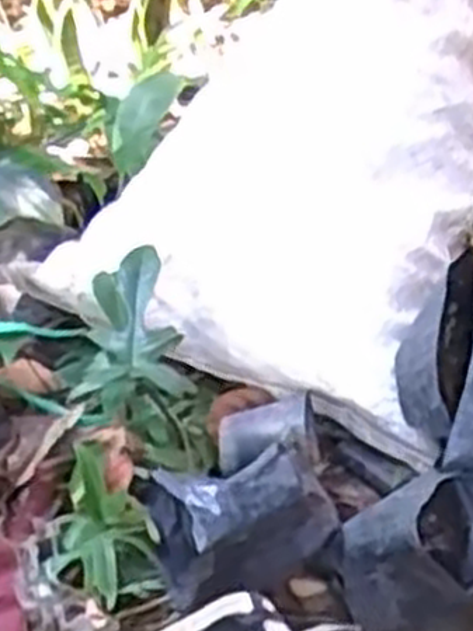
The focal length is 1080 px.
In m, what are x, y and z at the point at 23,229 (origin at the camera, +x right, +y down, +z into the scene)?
(-0.233, -0.096, 1.204)

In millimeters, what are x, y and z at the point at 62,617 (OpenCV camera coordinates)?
(-133, 232, 882)

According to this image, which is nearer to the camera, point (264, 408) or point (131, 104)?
point (264, 408)

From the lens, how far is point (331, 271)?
1.021 metres

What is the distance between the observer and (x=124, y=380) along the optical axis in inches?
37.02

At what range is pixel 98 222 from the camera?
112.2 centimetres

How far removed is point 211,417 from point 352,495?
0.491ft

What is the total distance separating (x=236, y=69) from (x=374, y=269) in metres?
0.323

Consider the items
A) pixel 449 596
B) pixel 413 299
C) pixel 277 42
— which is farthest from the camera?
pixel 277 42

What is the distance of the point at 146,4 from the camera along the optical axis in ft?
5.165

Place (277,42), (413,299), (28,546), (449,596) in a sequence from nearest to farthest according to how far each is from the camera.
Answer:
(449,596) < (28,546) < (413,299) < (277,42)

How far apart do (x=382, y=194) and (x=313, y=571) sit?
0.364 m

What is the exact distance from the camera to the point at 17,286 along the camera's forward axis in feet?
3.726

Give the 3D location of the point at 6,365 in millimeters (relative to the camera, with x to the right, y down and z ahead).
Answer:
(-217, 45, 1058)

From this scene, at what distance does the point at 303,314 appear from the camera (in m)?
1.003

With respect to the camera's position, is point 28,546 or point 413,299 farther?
point 413,299

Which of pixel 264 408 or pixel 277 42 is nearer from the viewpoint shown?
pixel 264 408

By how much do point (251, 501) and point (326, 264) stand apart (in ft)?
0.949

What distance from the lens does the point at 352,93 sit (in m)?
1.091

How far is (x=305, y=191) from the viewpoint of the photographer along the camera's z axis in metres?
1.083

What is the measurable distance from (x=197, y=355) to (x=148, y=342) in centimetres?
9.1

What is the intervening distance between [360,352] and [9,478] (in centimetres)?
32.9

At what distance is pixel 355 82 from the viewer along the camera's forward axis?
109.2cm
